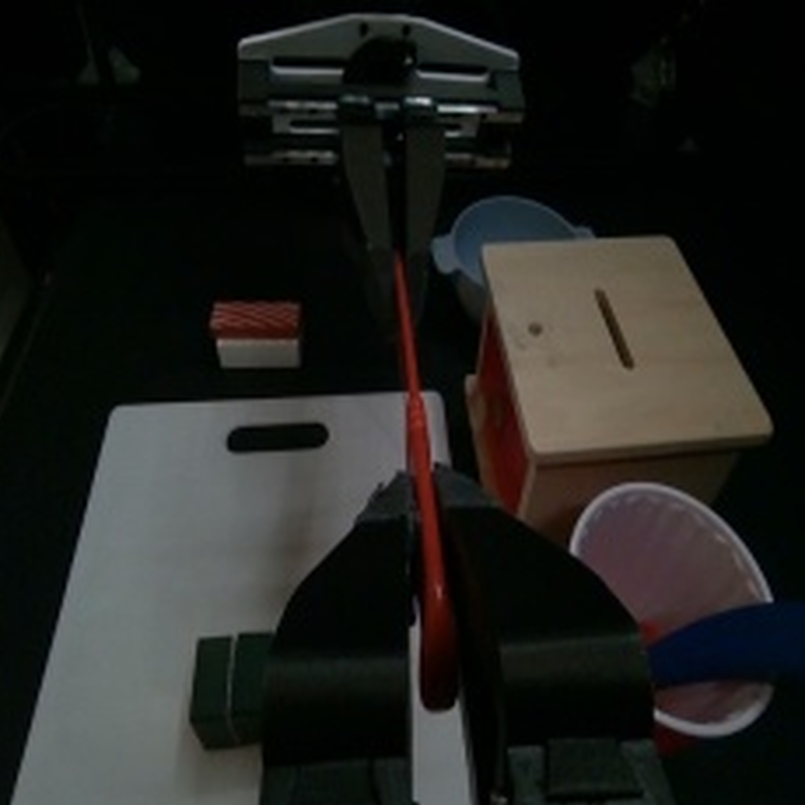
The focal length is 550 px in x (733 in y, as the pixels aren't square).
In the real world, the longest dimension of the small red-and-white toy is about 7.2 cm.
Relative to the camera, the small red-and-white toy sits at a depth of 44.6 cm.
